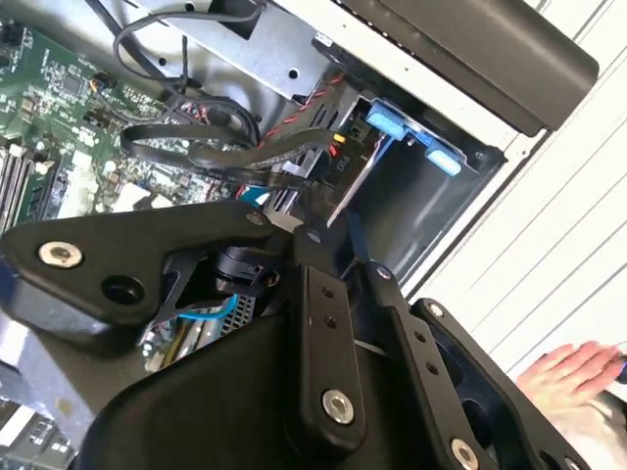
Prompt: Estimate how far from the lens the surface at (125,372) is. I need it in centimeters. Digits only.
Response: 6.6

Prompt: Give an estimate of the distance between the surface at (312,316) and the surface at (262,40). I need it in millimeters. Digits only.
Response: 172

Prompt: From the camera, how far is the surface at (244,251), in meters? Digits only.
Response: 0.104

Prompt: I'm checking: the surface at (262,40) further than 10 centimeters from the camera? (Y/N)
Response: Y

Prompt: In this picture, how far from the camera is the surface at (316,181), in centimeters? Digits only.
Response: 18.1

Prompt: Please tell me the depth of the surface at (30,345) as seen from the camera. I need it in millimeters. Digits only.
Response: 65

